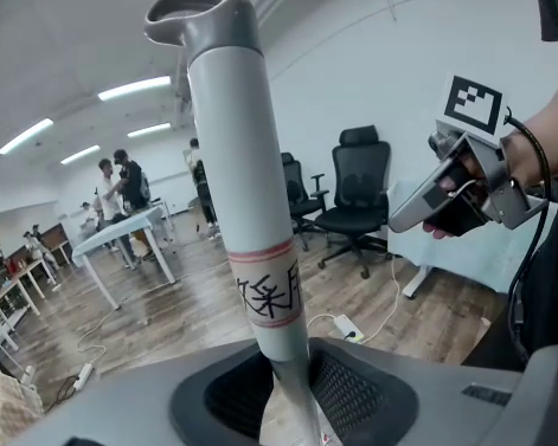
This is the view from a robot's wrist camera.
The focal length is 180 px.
**Question:** Compare the depth of point [302, 191] and point [271, 366]. Which is farther?
**Answer:** Point [302, 191]

**Question:** I want to know how far point [164, 333] is from point [271, 366].
**Answer:** 1.46 m

**Question:** Can you tell how far point [339, 308] is from the camera?
**Answer:** 1.03 m

**Question:** How much more distant than point [164, 333] is point [186, 185]?
**Answer:** 4.57 m

**Question:** i need the depth for point [171, 159]
**Answer:** 5.22 m

**Question:** Distance from point [171, 159] to point [302, 191]?
**Answer:** 5.03 m

**Question:** Depth estimate for point [383, 277], please.
**Answer:** 1.21 m

**Question:** Distance of point [339, 308] relative to point [383, 277]?
**Answer:** 0.48 m

